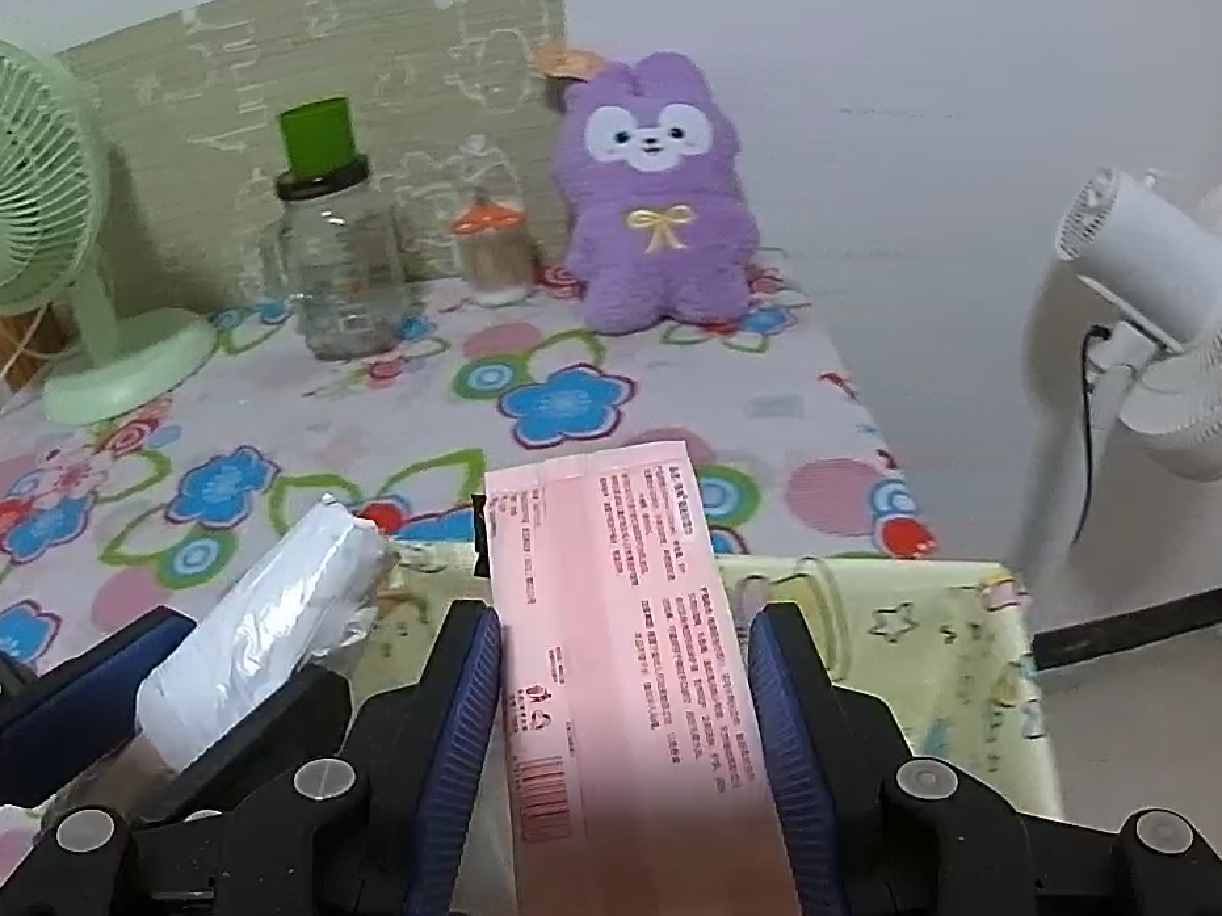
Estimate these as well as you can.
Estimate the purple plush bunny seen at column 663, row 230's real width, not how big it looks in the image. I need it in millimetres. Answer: 123 millimetres
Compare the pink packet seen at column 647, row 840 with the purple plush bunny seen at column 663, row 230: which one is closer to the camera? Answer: The pink packet
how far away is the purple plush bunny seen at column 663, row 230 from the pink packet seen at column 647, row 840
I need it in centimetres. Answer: 48.2 centimetres
